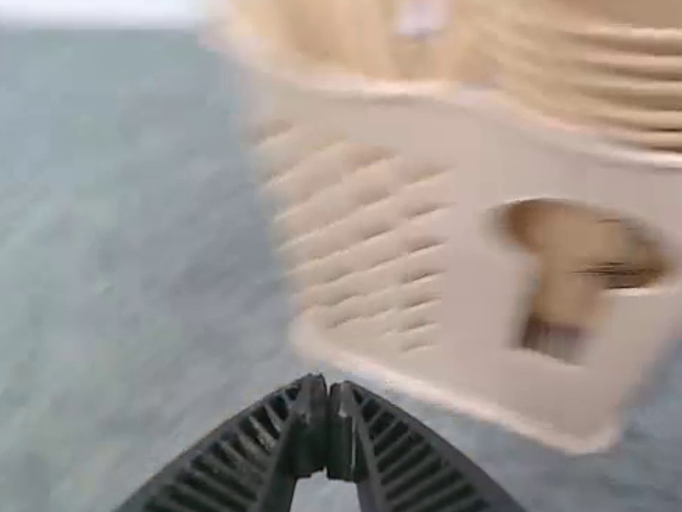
Depth-wise, which is further back, the basket seen at (418, 272) or the spot at (17, 428)? Answer in a sentence.

My answer is the spot at (17, 428).

Depth-wise, which is further back, the spot at (302, 241) or the spot at (172, 34)? Answer in a sentence.

My answer is the spot at (172, 34).

Depth-wise, which is further back, the spot at (134, 188) or the spot at (555, 267)? Answer in a sentence.

My answer is the spot at (134, 188).

I want to know how far the spot at (168, 295) is from the camera. Give it in centimeters. Answer in a sentence.

That's 30 centimetres.

